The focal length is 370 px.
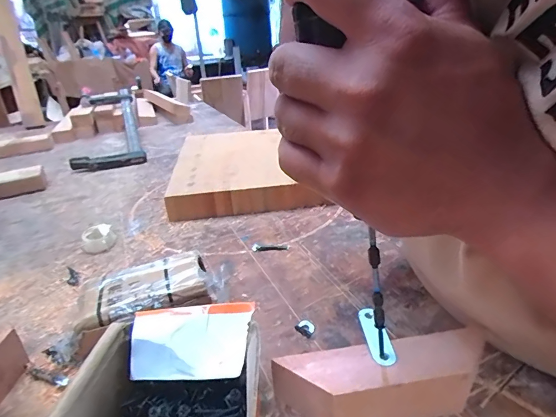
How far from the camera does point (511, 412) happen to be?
10.06 inches

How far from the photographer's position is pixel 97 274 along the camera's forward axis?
0.433 metres

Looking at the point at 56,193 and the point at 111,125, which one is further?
the point at 111,125

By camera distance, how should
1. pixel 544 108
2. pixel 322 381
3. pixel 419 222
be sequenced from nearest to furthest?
pixel 544 108 → pixel 419 222 → pixel 322 381

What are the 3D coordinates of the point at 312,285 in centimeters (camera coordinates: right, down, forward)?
(3.6, 8.2, 39.5)

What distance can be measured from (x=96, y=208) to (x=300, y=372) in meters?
0.498

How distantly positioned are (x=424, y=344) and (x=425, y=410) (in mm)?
45

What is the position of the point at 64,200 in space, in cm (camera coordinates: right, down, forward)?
(-37.4, -1.4, 64.7)

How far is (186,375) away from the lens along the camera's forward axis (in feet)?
0.809

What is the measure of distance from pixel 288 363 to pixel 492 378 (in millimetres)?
160

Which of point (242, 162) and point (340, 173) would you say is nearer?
point (340, 173)

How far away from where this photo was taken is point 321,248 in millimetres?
457

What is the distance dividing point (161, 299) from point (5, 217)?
441 millimetres

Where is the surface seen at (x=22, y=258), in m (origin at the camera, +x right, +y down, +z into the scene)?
(-0.331, 0.064, 0.480)

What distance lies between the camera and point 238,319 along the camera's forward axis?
0.879 feet

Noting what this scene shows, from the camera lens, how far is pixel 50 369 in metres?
0.305

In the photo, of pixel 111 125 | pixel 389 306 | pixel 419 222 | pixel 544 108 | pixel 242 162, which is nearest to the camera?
pixel 544 108

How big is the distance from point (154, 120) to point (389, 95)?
3.856 feet

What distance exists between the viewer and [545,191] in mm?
148

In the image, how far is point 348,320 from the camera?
1.134 feet

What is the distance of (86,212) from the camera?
0.603 m

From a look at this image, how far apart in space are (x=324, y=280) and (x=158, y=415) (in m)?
0.213

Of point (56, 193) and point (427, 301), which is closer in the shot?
point (427, 301)
